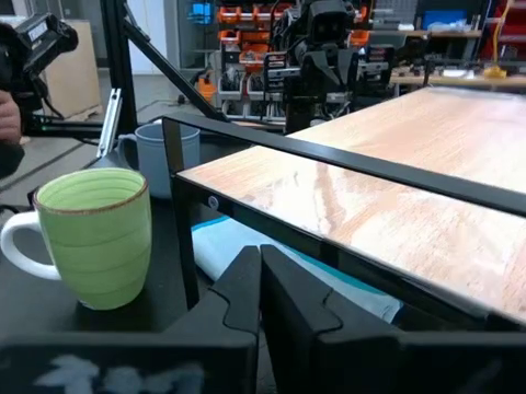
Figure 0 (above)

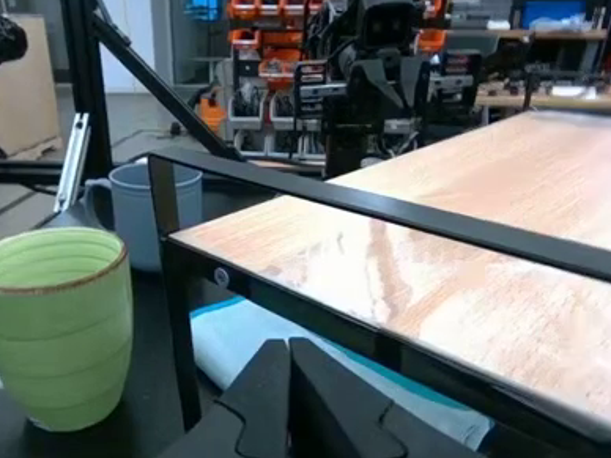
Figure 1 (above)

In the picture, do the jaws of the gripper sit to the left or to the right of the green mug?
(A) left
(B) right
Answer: B
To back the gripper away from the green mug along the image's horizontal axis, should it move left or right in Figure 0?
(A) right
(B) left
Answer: A
